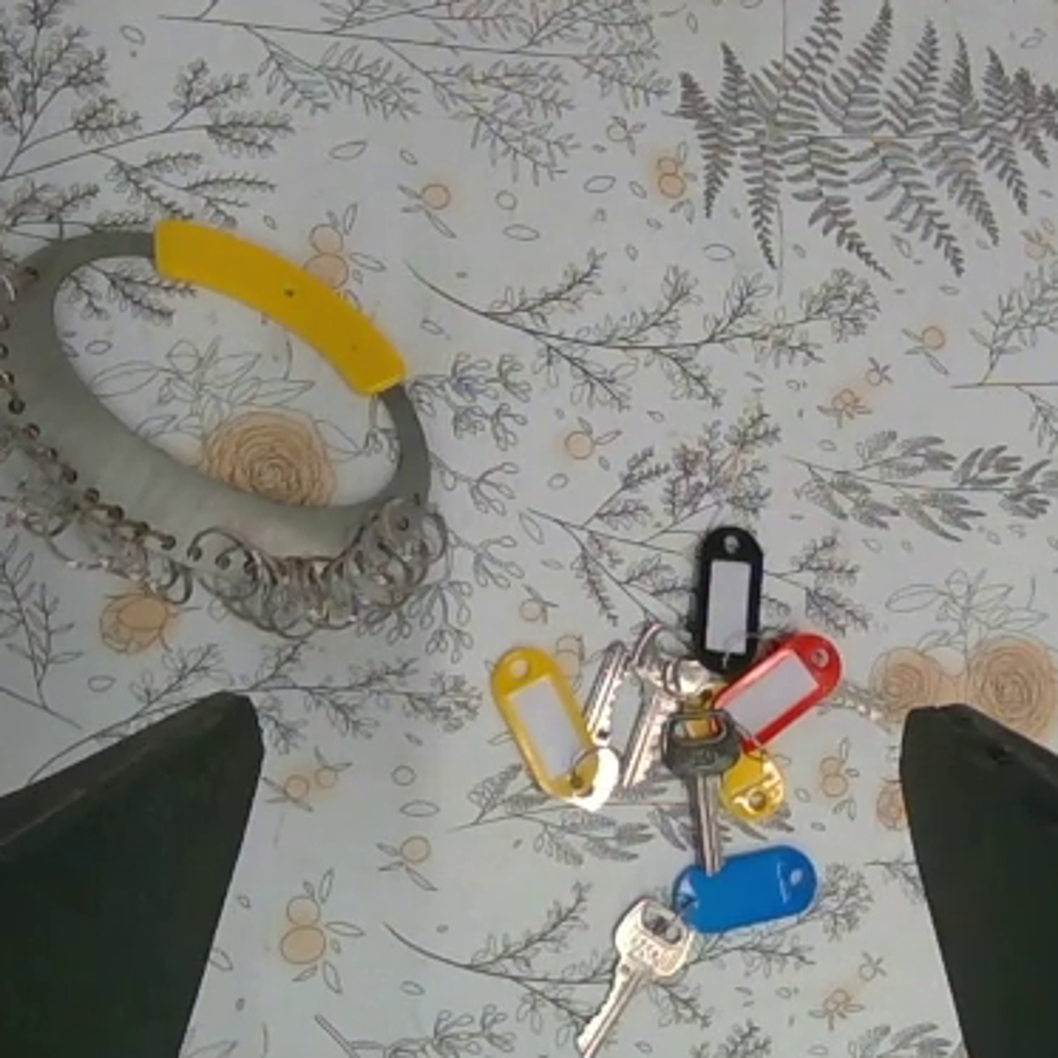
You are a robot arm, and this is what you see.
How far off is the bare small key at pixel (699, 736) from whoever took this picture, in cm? 35.6 cm
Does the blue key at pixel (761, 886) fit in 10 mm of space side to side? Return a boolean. false
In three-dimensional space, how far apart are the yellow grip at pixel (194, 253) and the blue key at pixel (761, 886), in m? 0.261 m
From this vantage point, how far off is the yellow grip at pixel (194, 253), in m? 0.321 m
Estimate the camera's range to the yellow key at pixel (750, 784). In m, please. 0.360 m
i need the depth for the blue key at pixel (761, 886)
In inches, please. 14.1 in
